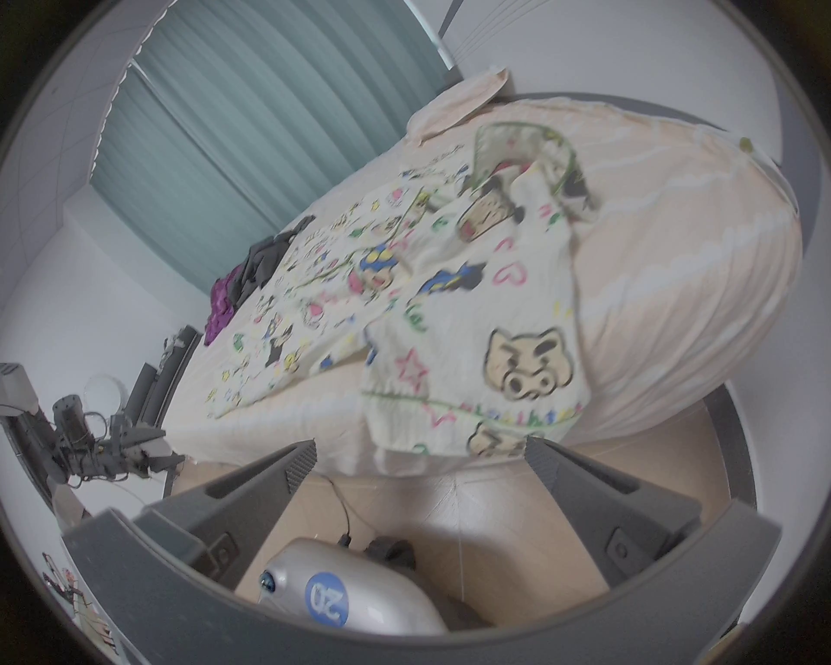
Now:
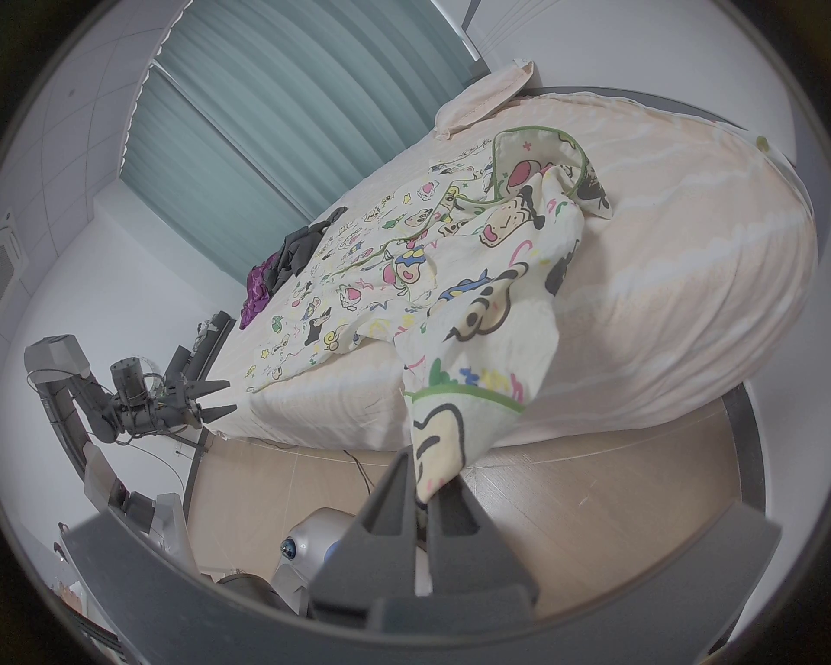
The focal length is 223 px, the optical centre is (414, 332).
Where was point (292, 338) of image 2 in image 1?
[253, 359]
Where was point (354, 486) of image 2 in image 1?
[331, 511]
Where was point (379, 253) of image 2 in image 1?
[344, 263]
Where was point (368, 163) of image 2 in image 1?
[338, 171]
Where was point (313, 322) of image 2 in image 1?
[274, 342]
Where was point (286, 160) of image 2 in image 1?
[256, 168]
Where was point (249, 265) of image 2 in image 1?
[215, 277]
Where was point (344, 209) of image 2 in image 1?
[312, 218]
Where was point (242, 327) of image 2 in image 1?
[206, 344]
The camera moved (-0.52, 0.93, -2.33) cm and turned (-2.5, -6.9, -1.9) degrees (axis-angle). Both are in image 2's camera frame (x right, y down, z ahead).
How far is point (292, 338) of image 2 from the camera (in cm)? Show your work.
In image 1: (253, 359)
Lens distortion: too large to triangulate
Depth by eye ≈ 36.0 cm
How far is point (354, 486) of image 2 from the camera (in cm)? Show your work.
In image 1: (331, 511)
Lens distortion: too large to triangulate
Depth by eye ≈ 62.1 cm
